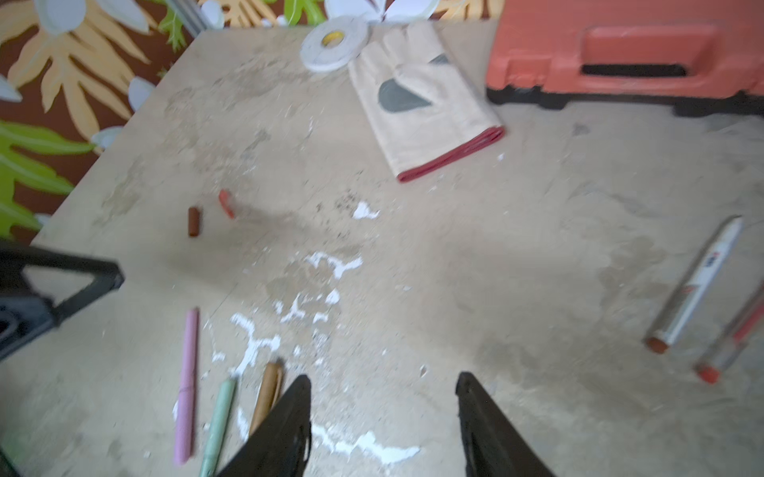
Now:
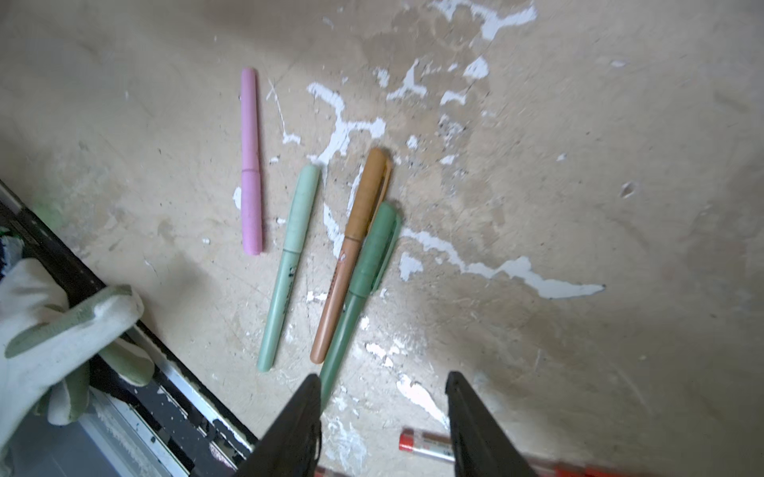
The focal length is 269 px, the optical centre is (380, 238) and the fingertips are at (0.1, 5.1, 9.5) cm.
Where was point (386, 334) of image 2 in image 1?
out of view
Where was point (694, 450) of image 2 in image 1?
out of view
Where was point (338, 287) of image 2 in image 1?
out of view
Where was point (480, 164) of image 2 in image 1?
[338, 363]
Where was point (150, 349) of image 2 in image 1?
out of view
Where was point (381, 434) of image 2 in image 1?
out of view
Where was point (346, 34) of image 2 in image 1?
[257, 279]
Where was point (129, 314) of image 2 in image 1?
out of view
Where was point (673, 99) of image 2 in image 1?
[437, 308]
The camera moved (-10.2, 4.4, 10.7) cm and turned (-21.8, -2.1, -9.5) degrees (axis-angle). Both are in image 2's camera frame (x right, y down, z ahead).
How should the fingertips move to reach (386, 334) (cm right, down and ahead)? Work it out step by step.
Same point in image 1: out of view, so can't triangulate
Depth by eye ~ 17.4 cm
Right of the camera ~ 0.4 cm
Down from the camera ~ 5.8 cm
From the fingertips = (right, down, depth) - fingertips = (0.4, 5.8, 17.4) - (0.1, 5.1, 9.5) = (0.3, 0.7, 7.9) cm
Between the fingers? no
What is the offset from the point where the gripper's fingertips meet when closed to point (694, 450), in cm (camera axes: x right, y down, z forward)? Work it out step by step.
Same point in image 1: out of view, so can't triangulate
Depth by eye ~ 13.2 cm
Right of the camera ~ 15.5 cm
Down from the camera ~ 9.8 cm
From the fingertips = (right, down, depth) - fingertips = (15.5, 9.8, 13.2) - (0.1, 5.1, 9.5) = (15.4, 4.7, 3.7) cm
Between the fingers? no
